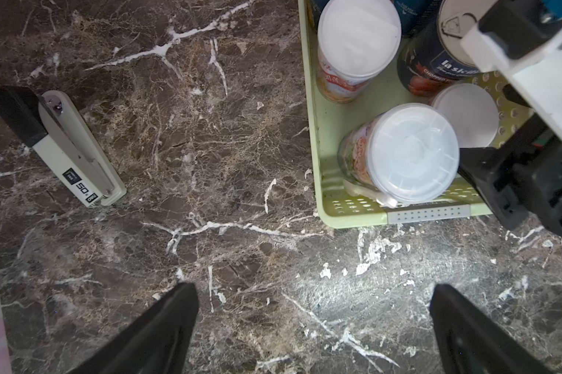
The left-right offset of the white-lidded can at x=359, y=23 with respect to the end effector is 3.7 cm to the right.
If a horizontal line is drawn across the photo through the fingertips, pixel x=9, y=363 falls below it.
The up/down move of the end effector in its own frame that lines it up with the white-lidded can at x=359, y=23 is 8.7 cm up.
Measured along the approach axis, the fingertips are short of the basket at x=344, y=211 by 13.8 cm.
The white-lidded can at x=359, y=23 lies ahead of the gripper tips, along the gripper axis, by 15.7 cm.
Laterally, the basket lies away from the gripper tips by 3.2 cm to the right.
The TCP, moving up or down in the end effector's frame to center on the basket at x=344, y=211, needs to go 7.1 cm down.
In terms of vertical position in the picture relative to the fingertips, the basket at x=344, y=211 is further up.
